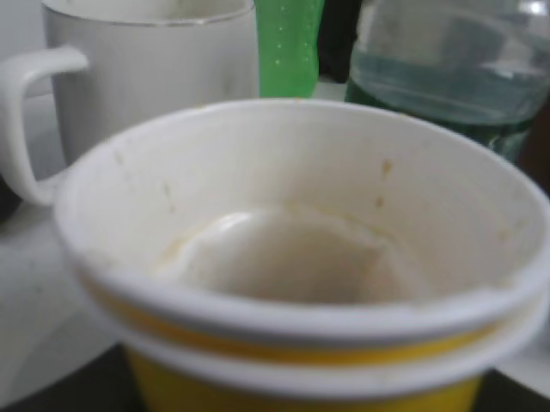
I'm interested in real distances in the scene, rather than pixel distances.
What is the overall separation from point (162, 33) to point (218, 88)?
2.9cm

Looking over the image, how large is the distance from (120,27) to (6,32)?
177 mm

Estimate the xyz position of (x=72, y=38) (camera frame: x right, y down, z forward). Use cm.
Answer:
(-6.8, -5.1, 14.3)

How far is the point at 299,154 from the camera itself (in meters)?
0.113

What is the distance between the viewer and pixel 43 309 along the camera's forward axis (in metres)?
0.145

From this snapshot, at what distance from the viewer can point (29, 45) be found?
0.905ft

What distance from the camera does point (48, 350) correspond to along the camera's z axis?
0.132 meters

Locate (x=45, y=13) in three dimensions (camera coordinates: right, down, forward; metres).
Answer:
(-0.081, -0.063, 0.150)

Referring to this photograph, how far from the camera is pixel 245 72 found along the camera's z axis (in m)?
0.170

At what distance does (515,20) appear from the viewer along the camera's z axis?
0.106 metres

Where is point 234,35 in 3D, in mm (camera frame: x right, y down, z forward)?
(-15, -58, 157)

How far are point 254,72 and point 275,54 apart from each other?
8.0cm

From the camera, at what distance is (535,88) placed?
11.6cm

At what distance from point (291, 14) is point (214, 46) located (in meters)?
0.108

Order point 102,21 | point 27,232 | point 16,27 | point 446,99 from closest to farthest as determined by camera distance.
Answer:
point 446,99 < point 102,21 < point 27,232 < point 16,27

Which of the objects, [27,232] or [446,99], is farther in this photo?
[27,232]

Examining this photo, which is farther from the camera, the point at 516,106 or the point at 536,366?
the point at 536,366

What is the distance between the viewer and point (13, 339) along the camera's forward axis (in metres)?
0.135

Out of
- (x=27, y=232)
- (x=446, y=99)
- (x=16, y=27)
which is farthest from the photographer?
(x=16, y=27)

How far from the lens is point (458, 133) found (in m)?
0.117

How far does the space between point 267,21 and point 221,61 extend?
0.100m

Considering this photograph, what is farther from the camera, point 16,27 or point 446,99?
point 16,27

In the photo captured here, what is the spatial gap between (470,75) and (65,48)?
12.7 centimetres
